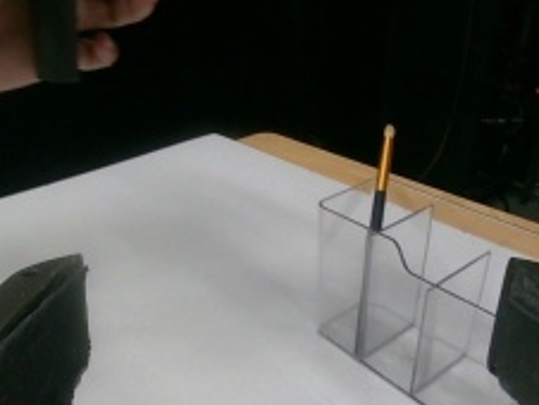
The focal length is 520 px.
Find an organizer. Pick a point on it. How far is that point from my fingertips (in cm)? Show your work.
Where the fingertips would meet: pixel (278, 291), depth ≈ 11.2 cm
Organizer: pixel (411, 275), depth ≈ 27.5 cm
Forward = object depth − fingertip depth = 27.5 − 11.2 = 16.3 cm
Right of the fingertips ≈ 8.3 cm
Down from the fingertips ≈ 0.1 cm
Total distance = √(forward² + right² + down²) = √(16.3² + 8.3² + 0.1²) = 18.3 cm
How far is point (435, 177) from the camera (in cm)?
161.4
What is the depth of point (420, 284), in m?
0.27
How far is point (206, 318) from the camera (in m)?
0.39
